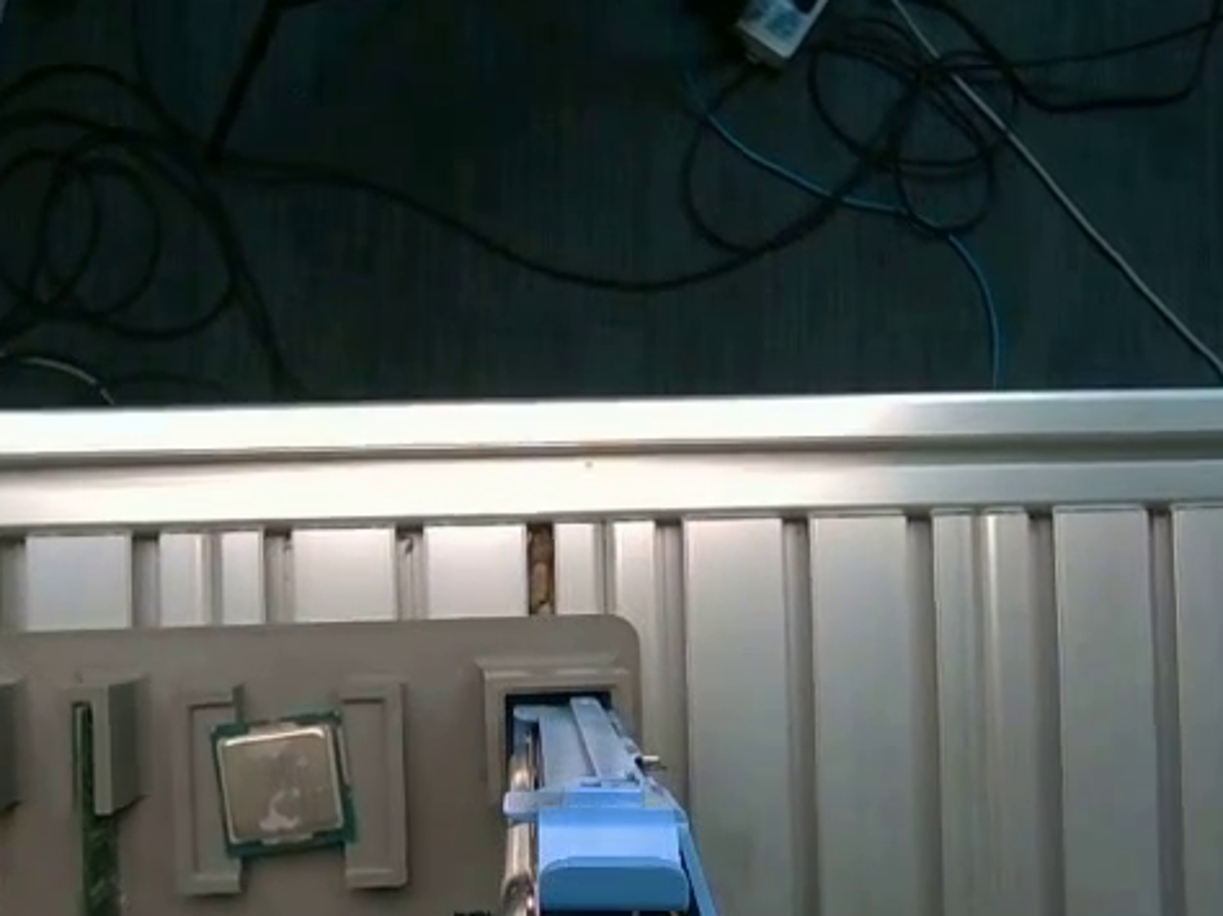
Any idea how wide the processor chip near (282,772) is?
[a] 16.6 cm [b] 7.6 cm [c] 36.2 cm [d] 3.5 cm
d
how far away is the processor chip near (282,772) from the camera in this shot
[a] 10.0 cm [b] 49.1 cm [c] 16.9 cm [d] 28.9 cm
d
